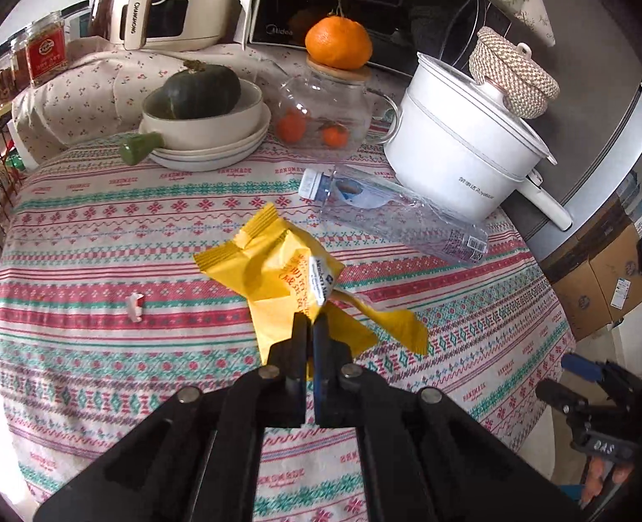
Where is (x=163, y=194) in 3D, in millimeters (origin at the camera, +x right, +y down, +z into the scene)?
(-171, -72, 236)

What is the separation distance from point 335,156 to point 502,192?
243mm

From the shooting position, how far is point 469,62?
0.886ft

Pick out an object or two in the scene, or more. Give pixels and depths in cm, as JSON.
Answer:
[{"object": "yellow wrapper", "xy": [277, 268], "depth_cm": 13.4}]

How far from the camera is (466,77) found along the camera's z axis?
0.287 m

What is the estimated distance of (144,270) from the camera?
0.190 m

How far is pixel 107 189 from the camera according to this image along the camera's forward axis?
21.5cm

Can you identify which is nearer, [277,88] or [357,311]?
[357,311]

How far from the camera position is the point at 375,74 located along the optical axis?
0.361 metres

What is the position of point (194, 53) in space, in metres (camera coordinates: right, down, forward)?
(-0.203, -0.341, 0.281)

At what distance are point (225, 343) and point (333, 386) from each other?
0.135m

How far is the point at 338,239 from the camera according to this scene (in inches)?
10.60

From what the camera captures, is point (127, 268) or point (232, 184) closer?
point (127, 268)

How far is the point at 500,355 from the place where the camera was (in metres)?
0.248

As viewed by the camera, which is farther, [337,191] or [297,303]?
[337,191]

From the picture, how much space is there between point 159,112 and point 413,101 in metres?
0.309

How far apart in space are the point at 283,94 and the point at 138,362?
33.6 cm

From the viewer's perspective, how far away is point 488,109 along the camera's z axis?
0.196 metres
